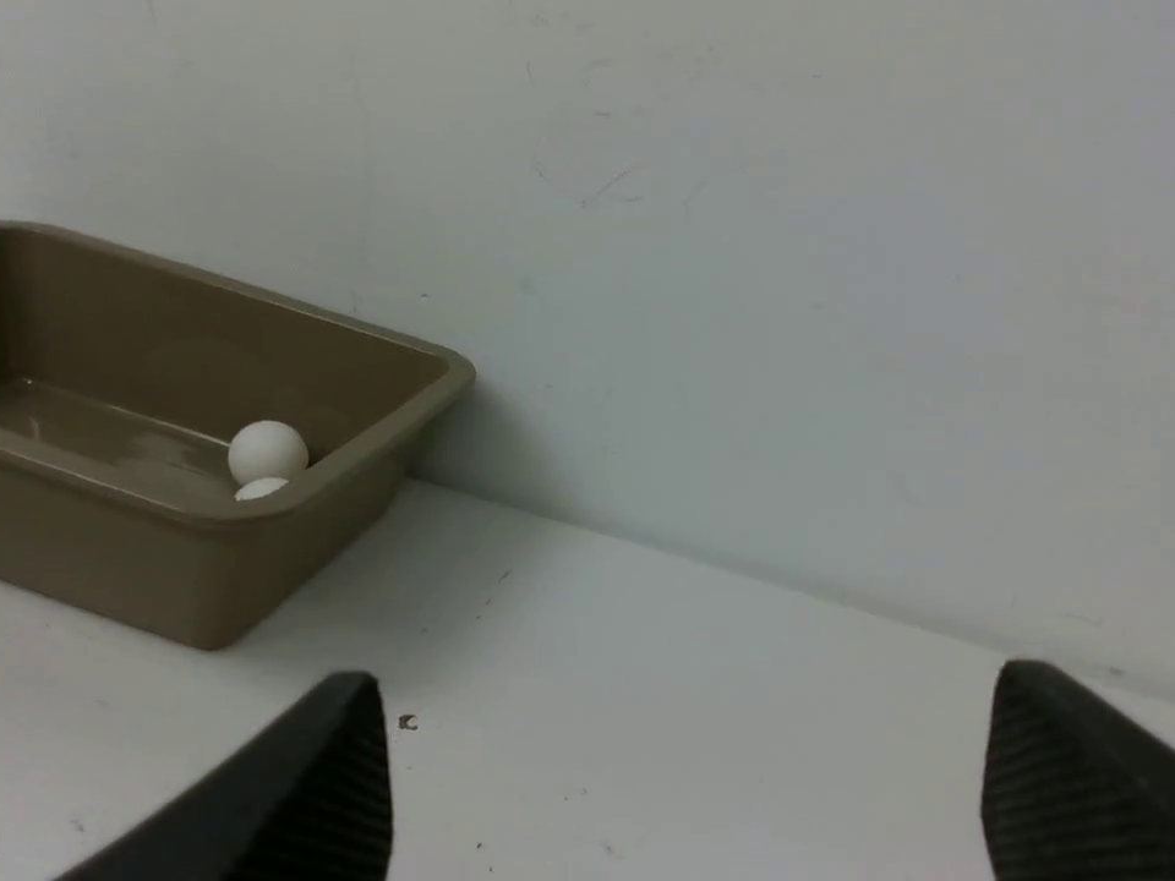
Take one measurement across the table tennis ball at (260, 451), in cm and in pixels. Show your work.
Actual size ≈ 3.9 cm
Edges: (228, 455), (304, 446)
Size in the image = √((304 - 228)² + (455 - 446)²) = 77 px
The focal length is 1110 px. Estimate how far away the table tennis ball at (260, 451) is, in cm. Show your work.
Depth = focal length × actual size / size in the image = 1110 × 3.9 / 77 = 56.2 cm
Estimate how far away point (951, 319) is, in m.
0.572
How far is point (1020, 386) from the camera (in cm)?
57.9
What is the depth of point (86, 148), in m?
0.627
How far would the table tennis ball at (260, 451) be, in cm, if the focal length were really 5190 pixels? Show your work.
Depth = focal length × actual size / size in the image = 5190 × 3.9 / 77 = 262.9 cm
